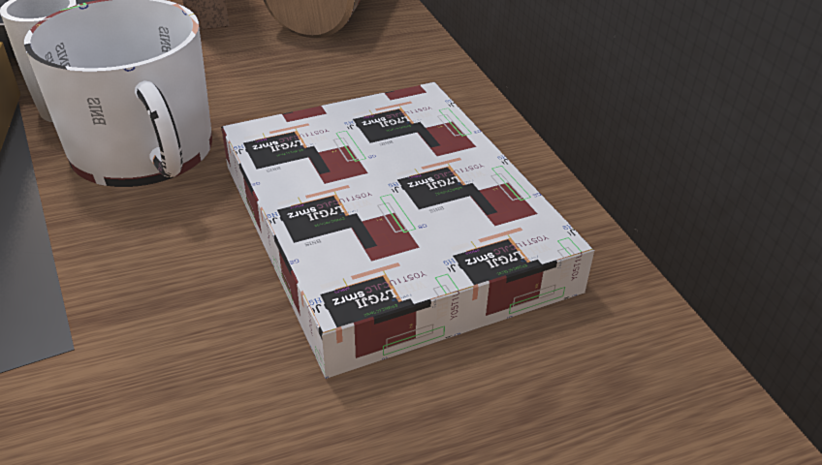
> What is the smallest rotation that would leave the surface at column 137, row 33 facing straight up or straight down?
88 degrees
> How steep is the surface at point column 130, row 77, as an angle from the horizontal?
88 degrees
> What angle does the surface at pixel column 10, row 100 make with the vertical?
0 degrees
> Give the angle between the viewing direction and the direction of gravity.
50 degrees
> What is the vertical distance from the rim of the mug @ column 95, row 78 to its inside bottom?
6.6 cm
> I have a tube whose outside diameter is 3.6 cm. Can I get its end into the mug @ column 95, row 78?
yep
